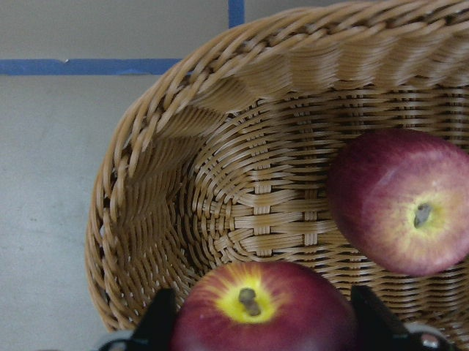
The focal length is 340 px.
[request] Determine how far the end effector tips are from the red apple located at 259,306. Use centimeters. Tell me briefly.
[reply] About 3.0 centimeters.
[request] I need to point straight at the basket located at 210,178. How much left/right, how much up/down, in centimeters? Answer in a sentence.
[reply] You'd go 2.9 centimeters to the left and 4.8 centimeters up.
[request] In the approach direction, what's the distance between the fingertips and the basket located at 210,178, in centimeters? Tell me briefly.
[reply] Approximately 6.8 centimeters.
